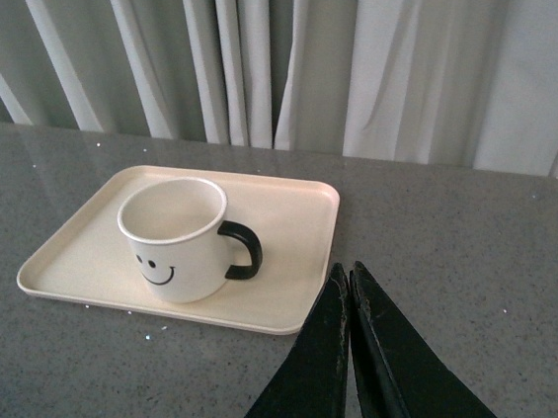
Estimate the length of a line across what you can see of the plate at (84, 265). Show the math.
Actual size ~ 30.7 cm
Edge pixels: (67, 221), (327, 263)
Apparent size = sqrt((327 - 67)**2 + (263 - 221)**2) = 263 px
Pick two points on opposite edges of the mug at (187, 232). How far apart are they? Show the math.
Actual size ~ 11.7 cm
Edge pixels: (166, 181), (213, 291)
Apparent size = sqrt((213 - 166)**2 + (291 - 181)**2) = 120 px
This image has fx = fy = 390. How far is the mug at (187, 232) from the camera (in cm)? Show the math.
Depth = focal length * actual size / apparent size = 390 * 11.7 / 120 = 38.0 cm
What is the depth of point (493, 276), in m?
0.402
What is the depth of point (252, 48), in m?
0.510
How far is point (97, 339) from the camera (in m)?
0.341
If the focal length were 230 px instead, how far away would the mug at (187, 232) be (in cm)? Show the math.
Depth = focal length * actual size / apparent size = 230 * 11.7 / 120 = 22.4 cm
